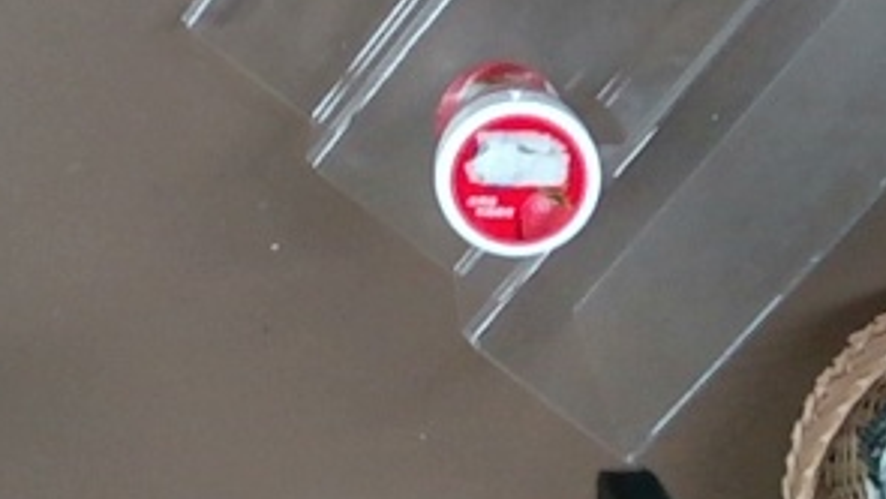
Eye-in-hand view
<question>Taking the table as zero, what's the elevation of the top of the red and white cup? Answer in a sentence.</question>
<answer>Its top is 17 cm up.</answer>
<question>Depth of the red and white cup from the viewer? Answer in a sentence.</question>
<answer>Its depth is about 38 cm.</answer>
